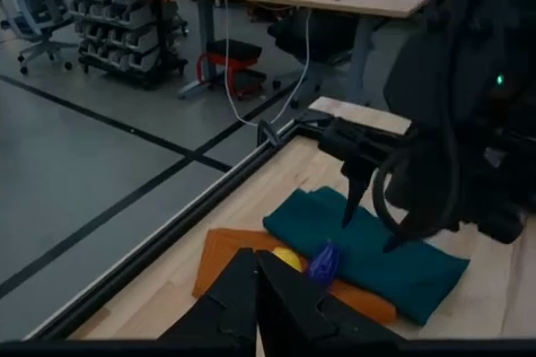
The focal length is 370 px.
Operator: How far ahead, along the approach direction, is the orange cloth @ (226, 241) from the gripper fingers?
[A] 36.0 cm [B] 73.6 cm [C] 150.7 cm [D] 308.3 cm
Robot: [A] 36.0 cm
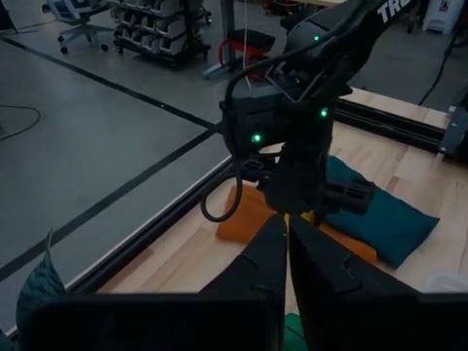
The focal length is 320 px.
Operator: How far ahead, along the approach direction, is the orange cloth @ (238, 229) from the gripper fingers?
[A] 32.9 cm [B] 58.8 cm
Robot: [A] 32.9 cm
